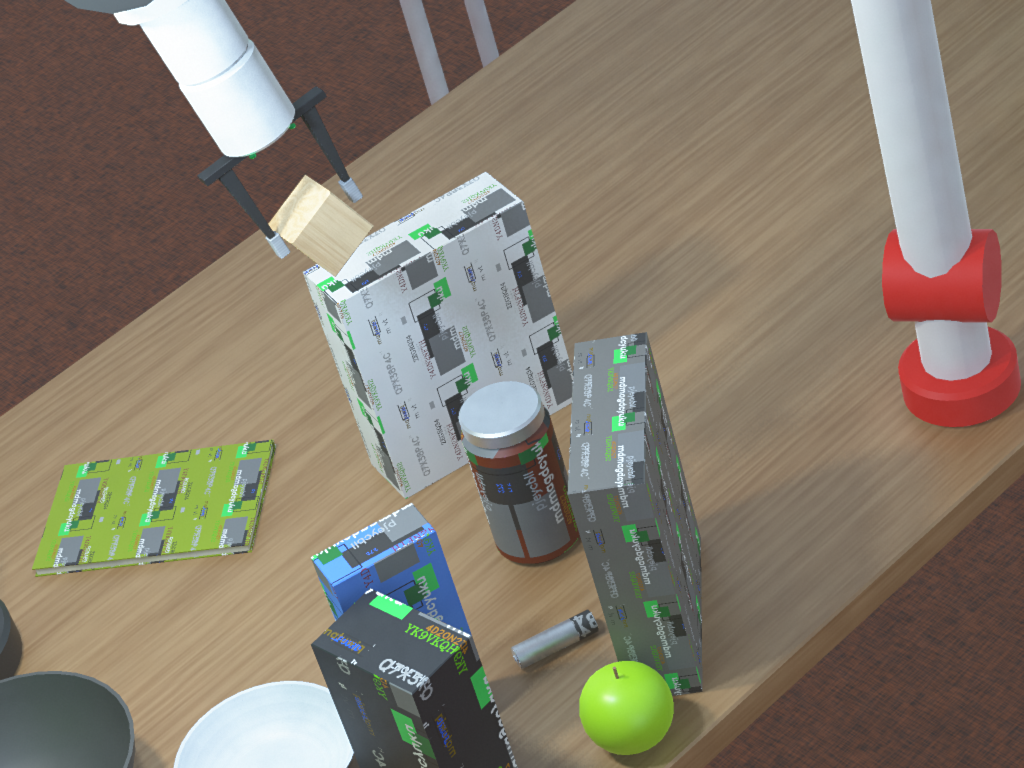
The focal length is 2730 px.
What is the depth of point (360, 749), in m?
1.900
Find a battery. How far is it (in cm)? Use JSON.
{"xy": [554, 639], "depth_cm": 201.9}
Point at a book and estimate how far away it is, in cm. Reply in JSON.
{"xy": [156, 508], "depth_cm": 225.7}
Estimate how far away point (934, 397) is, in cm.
210.0
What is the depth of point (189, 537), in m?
2.219
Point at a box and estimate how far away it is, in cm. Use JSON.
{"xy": [440, 326], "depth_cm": 214.1}
